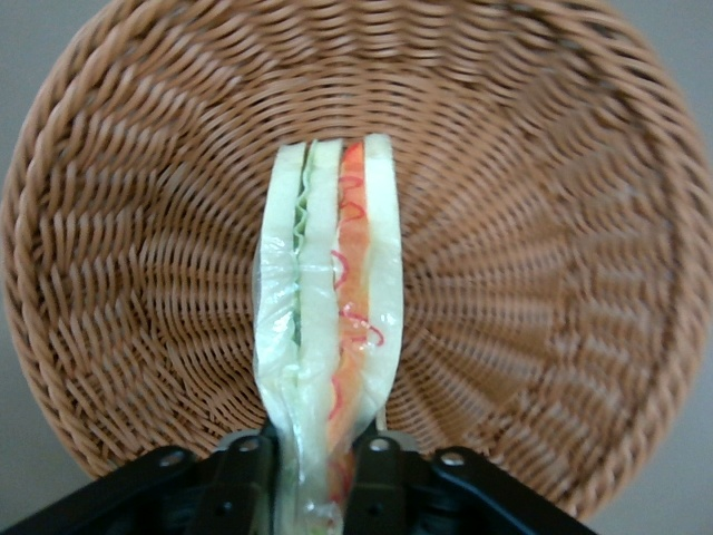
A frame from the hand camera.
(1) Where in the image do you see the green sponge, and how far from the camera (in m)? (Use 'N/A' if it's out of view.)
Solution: N/A
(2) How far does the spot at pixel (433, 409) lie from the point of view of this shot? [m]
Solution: 0.236 m.
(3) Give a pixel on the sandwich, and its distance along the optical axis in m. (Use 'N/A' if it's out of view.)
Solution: (329, 323), 0.138 m
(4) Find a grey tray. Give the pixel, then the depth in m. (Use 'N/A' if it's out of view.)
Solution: N/A
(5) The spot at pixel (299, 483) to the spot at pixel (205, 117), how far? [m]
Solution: 0.160 m.
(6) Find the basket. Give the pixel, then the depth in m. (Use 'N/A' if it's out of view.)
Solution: (536, 223), 0.208 m
